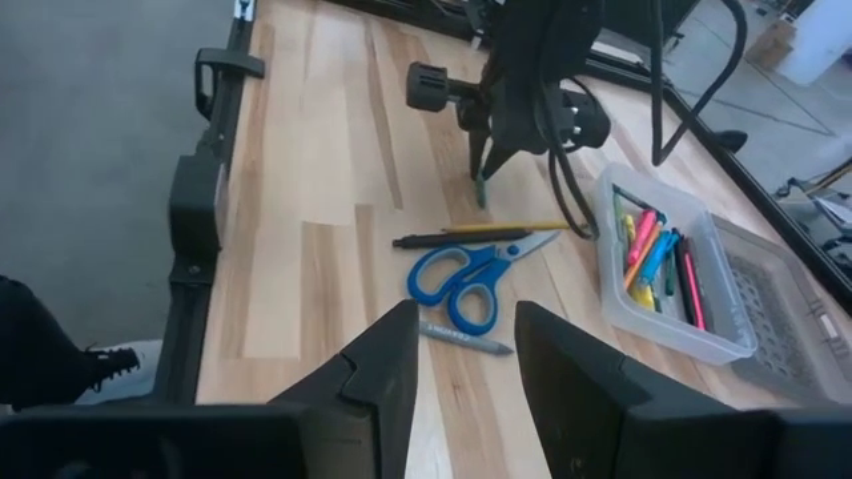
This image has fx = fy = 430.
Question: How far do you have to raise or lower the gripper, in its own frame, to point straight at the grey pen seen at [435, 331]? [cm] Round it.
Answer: Down: 11 cm

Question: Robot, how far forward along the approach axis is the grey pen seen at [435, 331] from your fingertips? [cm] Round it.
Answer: 17 cm

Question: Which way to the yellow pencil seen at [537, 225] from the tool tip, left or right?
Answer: Right

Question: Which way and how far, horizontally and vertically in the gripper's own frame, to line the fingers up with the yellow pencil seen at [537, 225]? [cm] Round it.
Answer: Right: 10 cm, then down: 8 cm

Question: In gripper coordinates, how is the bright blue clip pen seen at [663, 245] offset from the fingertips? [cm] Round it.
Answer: Right: 24 cm, then down: 11 cm, then forward: 32 cm

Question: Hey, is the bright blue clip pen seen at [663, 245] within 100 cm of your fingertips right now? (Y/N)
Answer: Y

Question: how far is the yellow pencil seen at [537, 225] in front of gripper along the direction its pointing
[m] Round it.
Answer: 0.31 m

